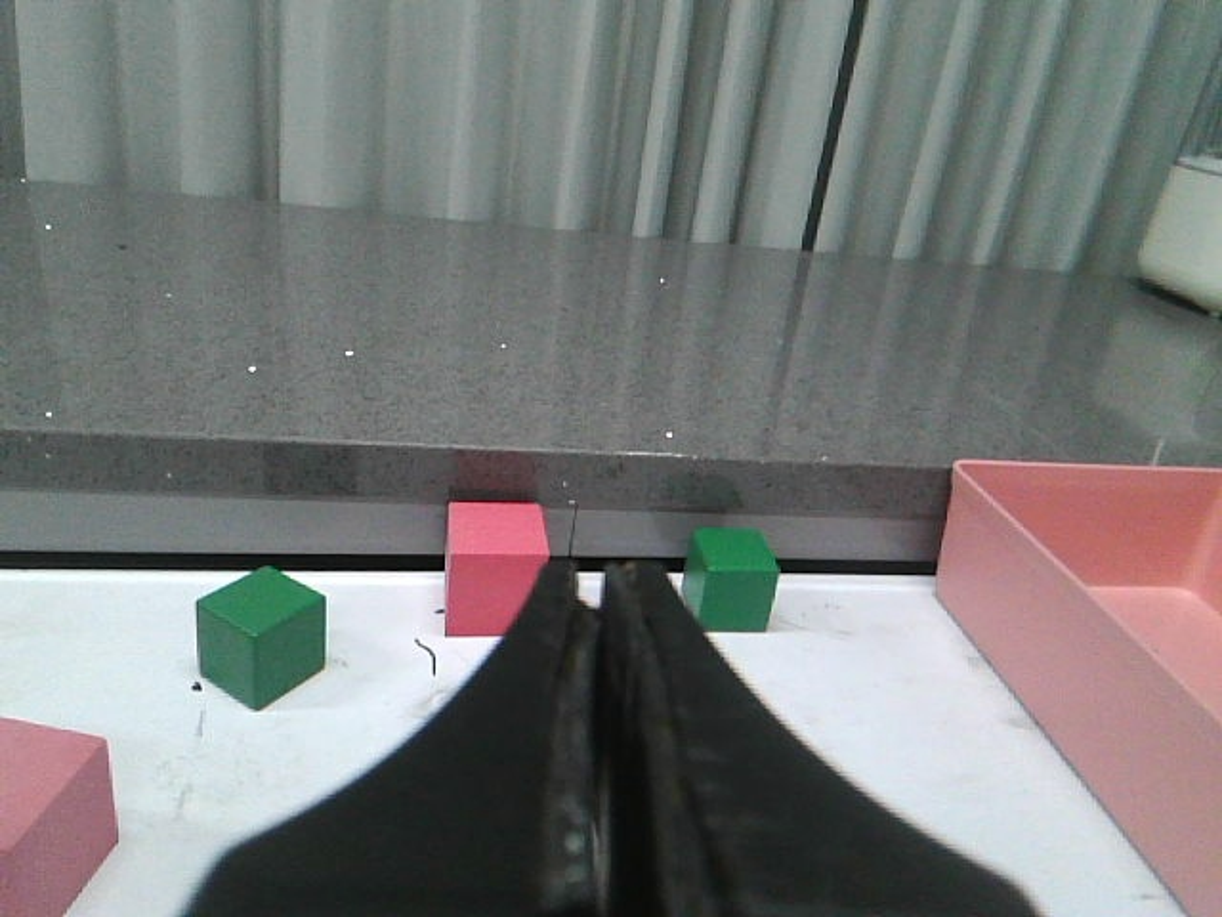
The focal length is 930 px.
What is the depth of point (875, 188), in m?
1.28
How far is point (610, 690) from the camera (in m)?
0.11
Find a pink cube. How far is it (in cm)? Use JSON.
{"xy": [58, 797], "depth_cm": 36.3}
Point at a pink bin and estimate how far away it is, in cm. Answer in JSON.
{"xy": [1093, 530], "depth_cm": 69.2}
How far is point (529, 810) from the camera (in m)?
0.07
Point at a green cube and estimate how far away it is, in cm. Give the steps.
Position in the image: (260, 629)
Endpoints: (201, 667), (323, 608)
Size in the image = √((323 - 201)² + (667 - 608)²) = 136 px
Physical size ≈ 7.1 cm
Distance = focal length · physical size / size in the image = 930 · 7.1 / 136 = 48.6 cm
